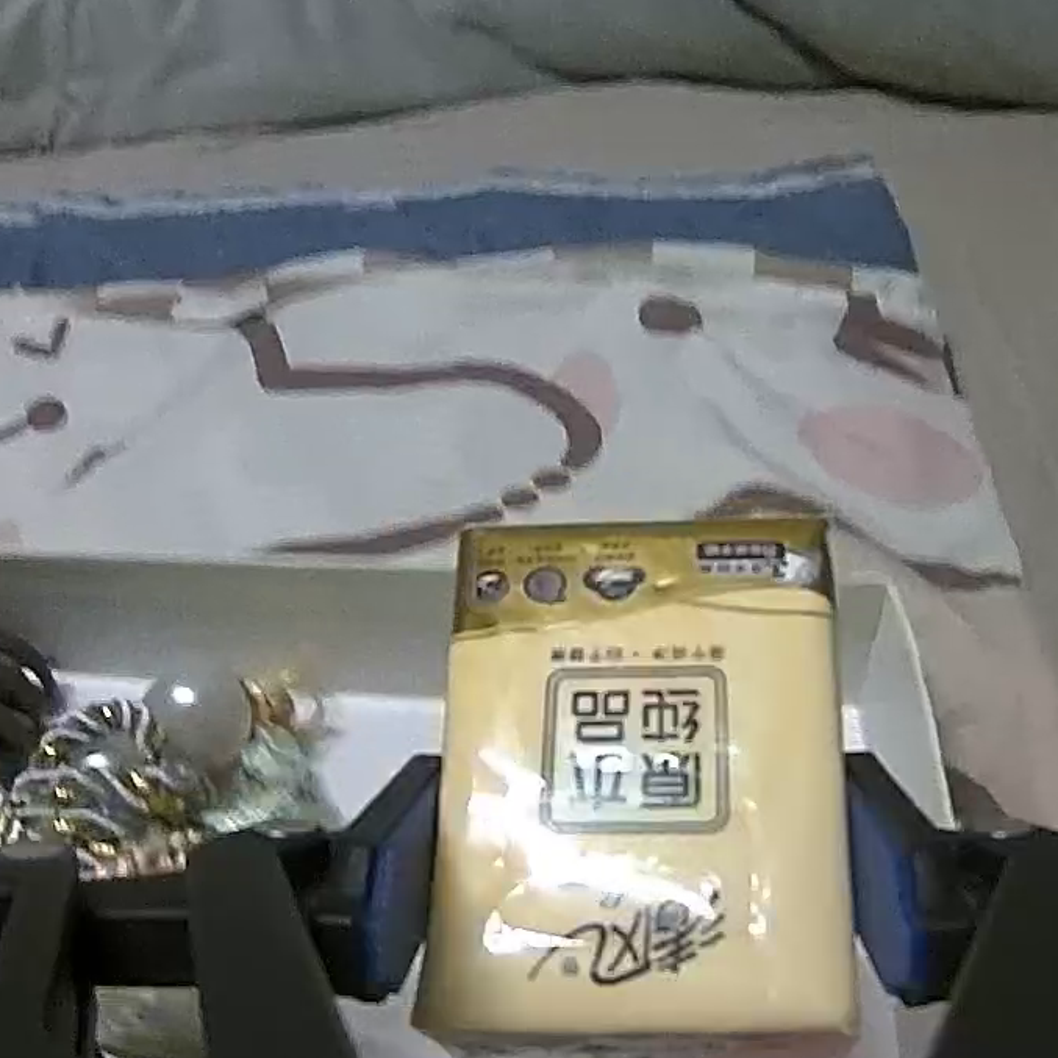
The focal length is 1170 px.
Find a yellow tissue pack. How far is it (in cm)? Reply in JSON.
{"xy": [639, 821], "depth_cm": 11.9}
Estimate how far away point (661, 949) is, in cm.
11.2
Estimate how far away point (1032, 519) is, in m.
0.388
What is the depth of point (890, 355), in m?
0.417
